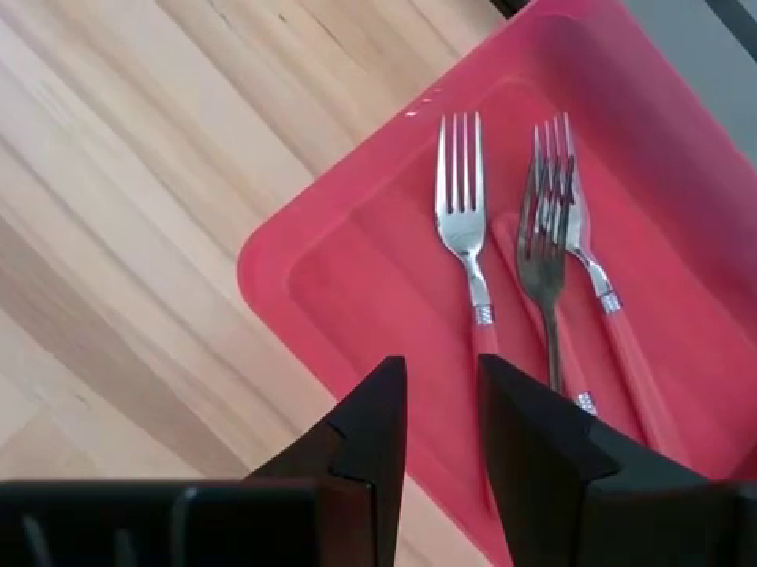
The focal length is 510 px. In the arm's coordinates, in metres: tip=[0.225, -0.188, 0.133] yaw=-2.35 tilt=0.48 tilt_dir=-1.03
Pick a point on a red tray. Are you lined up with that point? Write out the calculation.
Red tray: at (357, 251)
Where the gripper would land: (385, 353)
Error right in the picture ≈ -0.014 m
Error up in the picture ≈ 0.050 m
Picture right, in the arm's axes = (cos(yaw), sin(yaw)) = (cos(-2.35), sin(-2.35)) = (-0.703, -0.711)
Picture up, in the arm's axes = (-sin(yaw), cos(yaw)) = (0.711, -0.703)
Move = error right × picture right + error up × picture up = -0.014 × (-0.703, -0.711) + 0.050 × (0.711, -0.703) = (0.045, -0.025) m
New position = tip + move = (0.225, -0.188) + (0.045, -0.025) = (0.270, -0.213) m
Length of the move = √(0.045² + (-0.025)²) = 0.051 m
Lined up (within 0.02 m)? 0.051 ≥ 0.02, so no
